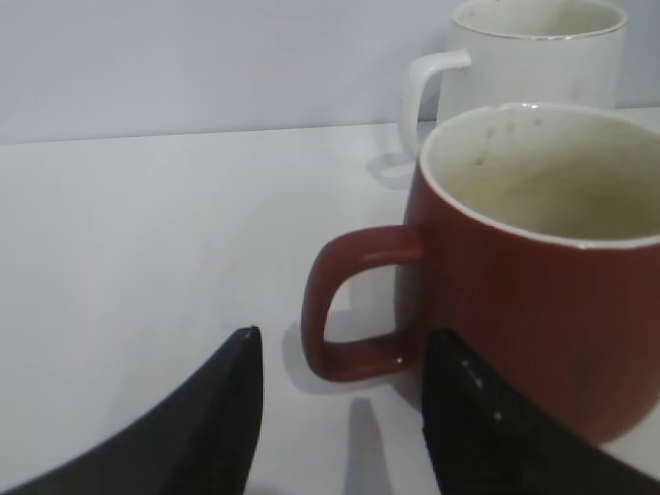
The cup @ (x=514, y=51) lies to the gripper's right.
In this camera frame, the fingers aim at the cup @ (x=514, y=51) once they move up.
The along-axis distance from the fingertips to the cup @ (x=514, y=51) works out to 0.139 metres.
